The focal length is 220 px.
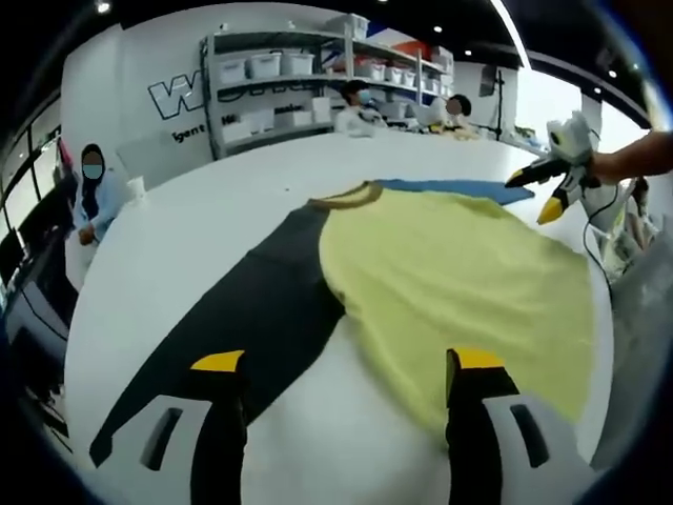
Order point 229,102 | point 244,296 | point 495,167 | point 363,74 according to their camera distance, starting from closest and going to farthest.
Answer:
1. point 244,296
2. point 495,167
3. point 229,102
4. point 363,74

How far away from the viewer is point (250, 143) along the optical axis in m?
2.143

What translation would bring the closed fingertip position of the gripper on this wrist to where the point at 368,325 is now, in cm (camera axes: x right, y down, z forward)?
(2.4, 0.5, 3.7)

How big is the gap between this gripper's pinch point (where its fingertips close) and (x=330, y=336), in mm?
46

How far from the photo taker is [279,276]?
0.215 meters

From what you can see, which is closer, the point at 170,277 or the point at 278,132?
the point at 170,277

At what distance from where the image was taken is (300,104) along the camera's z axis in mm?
2388

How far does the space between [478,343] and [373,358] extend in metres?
0.088

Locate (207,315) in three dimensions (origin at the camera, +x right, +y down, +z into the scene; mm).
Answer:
(-126, 60, 179)

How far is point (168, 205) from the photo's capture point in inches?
16.83

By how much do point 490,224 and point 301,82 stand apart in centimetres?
289.6

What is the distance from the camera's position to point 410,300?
0.186m

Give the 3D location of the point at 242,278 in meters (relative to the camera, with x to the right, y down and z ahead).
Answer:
(-0.103, 0.028, 0.218)

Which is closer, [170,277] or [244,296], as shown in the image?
[244,296]

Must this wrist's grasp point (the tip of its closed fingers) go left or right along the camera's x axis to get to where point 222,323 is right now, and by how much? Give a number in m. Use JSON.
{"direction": "left", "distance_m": 0.102}

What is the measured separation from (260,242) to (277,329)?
0.138 meters

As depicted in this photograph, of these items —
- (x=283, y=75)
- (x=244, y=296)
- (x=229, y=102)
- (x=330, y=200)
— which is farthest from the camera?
(x=229, y=102)

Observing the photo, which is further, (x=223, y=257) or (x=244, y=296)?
(x=223, y=257)

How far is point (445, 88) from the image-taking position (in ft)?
10.467

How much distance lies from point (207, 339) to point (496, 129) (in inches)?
94.50

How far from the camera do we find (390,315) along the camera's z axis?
0.172m

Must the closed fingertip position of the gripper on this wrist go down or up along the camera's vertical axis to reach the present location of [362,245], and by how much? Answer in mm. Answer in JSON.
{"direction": "up", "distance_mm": 57}

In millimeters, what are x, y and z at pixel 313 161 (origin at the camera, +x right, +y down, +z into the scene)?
(-73, -249, 578)

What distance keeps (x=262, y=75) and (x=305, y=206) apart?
1.976 m

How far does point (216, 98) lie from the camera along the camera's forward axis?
1288 millimetres

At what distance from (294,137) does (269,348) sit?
2790 mm

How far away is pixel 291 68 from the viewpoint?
1.550 metres
